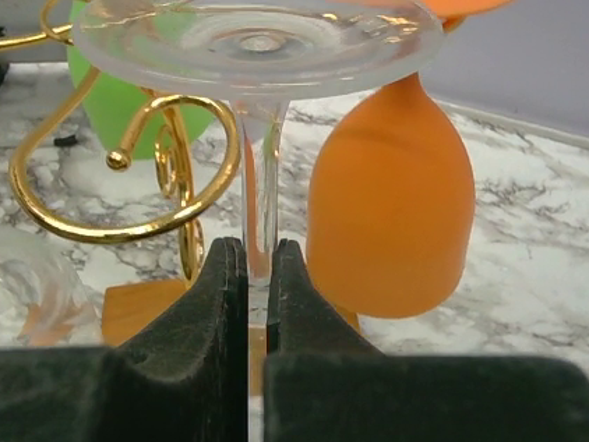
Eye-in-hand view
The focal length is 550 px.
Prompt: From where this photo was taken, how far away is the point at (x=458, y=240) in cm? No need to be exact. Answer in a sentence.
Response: The point at (x=458, y=240) has a depth from the camera of 25cm.

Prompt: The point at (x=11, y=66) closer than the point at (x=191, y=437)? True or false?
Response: False

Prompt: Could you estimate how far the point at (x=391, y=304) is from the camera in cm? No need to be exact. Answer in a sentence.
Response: Relative to the camera, the point at (x=391, y=304) sits at a depth of 27cm.

